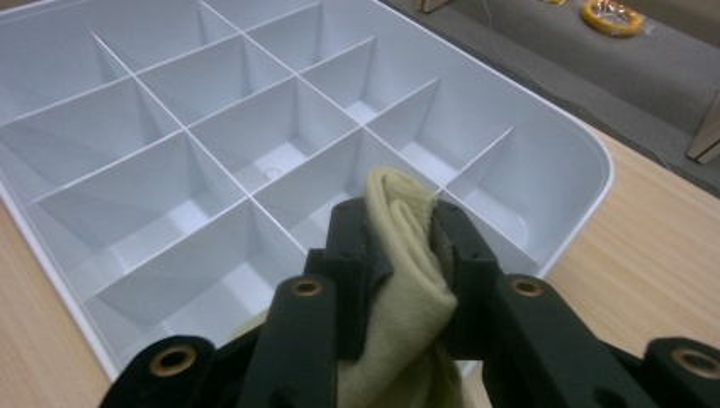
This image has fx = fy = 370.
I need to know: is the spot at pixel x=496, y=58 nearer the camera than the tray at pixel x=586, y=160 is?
no
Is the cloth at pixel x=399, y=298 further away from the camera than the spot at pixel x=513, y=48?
no
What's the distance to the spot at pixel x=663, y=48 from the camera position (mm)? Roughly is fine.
2078 millimetres
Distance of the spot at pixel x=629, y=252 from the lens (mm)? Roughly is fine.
262 millimetres
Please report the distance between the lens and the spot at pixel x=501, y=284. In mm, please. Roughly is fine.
71 millimetres
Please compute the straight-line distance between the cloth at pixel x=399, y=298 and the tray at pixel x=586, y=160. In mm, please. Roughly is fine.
183 millimetres
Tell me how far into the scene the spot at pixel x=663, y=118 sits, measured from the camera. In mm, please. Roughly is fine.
1717 millimetres
